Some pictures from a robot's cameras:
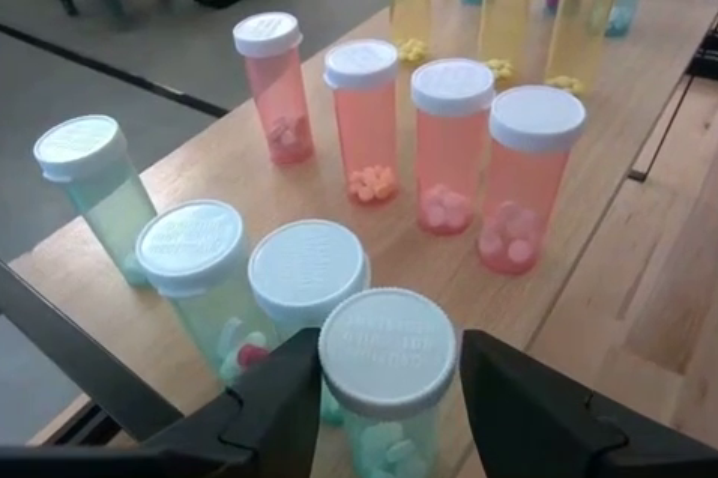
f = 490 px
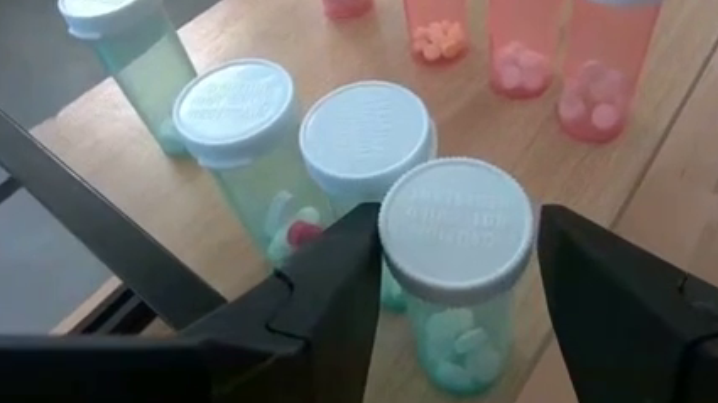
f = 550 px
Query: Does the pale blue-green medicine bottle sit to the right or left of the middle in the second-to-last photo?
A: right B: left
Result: B
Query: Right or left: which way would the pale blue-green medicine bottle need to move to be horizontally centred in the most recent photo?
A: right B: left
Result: A
